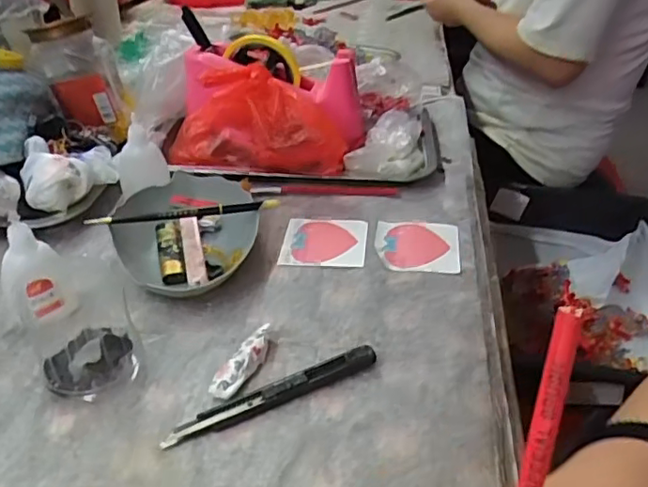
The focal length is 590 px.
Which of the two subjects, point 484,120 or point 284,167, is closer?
point 284,167

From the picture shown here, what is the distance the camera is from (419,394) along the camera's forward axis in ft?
1.251

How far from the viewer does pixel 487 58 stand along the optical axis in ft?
3.401

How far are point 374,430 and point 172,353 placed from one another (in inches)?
6.02

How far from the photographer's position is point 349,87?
2.136 ft

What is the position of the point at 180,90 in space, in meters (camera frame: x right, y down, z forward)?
(-0.161, -0.171, 0.659)

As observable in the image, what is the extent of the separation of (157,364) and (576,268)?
71.9cm

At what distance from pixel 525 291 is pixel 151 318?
0.587 m

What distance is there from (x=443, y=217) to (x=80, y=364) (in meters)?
0.337

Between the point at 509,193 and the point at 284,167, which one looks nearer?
the point at 284,167

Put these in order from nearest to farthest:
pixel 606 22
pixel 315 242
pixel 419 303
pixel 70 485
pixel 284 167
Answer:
pixel 70 485 → pixel 419 303 → pixel 315 242 → pixel 284 167 → pixel 606 22

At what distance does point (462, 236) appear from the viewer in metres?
0.526

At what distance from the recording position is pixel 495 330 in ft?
1.460

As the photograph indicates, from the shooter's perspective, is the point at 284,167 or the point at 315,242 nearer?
the point at 315,242

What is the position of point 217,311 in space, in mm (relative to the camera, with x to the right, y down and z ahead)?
(-82, 52, 450)

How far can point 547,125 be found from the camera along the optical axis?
38.95 inches

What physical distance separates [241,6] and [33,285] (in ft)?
3.097

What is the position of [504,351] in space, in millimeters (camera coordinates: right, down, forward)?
(134, 80, 436)

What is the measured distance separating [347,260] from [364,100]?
10.34 inches

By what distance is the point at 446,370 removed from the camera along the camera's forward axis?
15.63 inches

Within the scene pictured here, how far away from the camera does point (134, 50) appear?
72.4 cm

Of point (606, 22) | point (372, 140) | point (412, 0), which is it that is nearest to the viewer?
point (372, 140)

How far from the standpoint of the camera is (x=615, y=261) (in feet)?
2.944
